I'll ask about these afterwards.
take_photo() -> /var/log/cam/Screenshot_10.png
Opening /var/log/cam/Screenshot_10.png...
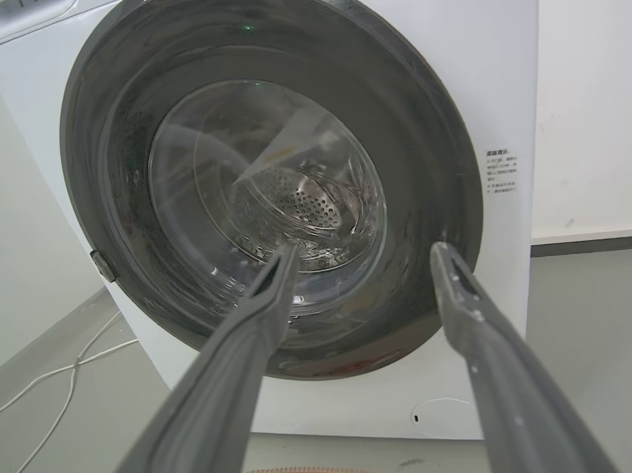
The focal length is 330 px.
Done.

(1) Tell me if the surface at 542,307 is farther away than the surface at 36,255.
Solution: No.
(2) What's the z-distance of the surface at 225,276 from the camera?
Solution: 515 mm.
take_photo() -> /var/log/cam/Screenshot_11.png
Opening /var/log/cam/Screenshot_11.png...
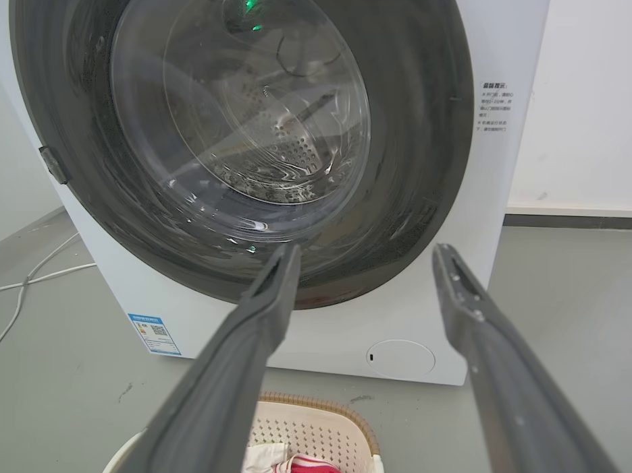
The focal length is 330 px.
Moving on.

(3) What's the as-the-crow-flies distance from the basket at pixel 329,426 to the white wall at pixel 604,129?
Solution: 974 mm.
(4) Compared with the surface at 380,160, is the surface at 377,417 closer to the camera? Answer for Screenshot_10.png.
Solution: No.
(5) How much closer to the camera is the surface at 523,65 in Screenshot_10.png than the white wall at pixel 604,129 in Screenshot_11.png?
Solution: 494 mm.
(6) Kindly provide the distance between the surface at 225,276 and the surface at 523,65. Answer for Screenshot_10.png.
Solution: 455 mm.
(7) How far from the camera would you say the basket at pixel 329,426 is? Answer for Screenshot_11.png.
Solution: 453 mm.
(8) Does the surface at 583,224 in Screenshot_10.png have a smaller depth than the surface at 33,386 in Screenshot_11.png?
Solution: No.
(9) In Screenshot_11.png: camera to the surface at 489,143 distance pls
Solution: 331 mm.
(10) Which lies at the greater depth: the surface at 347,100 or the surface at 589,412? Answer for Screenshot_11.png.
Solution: The surface at 589,412.
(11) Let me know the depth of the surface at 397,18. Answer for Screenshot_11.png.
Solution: 270 mm.
